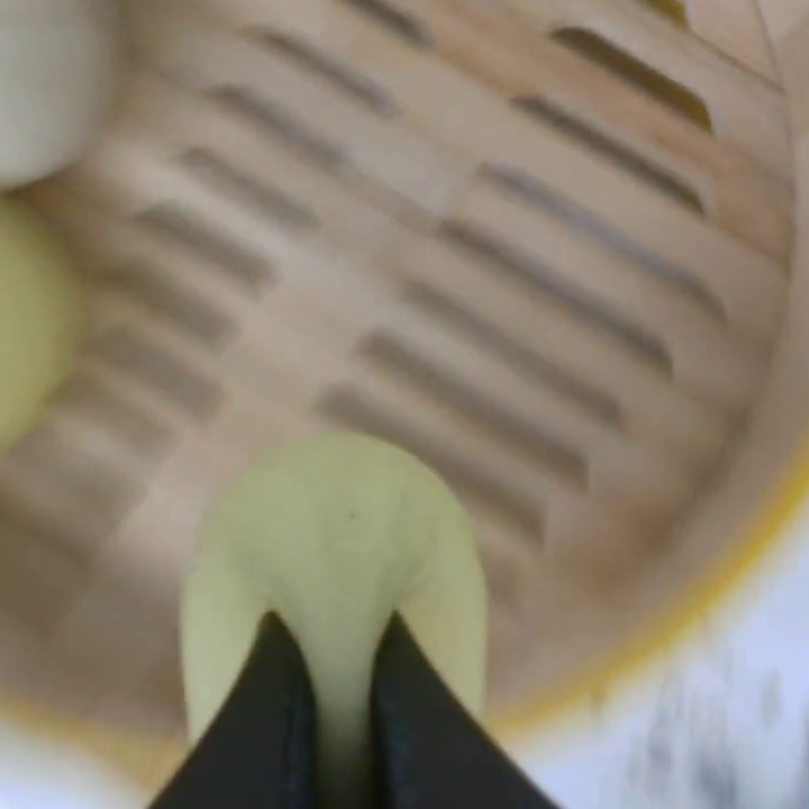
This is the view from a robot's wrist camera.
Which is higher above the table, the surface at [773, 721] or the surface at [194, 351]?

the surface at [194, 351]

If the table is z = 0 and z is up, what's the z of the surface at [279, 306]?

about 2.7 cm

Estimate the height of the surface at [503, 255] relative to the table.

about 2.8 cm

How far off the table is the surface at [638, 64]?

about 2.9 cm

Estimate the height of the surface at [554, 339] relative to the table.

about 3.0 cm

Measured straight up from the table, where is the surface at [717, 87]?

about 2.8 cm

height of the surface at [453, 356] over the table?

about 2.9 cm

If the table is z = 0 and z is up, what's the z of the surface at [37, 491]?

about 2.9 cm

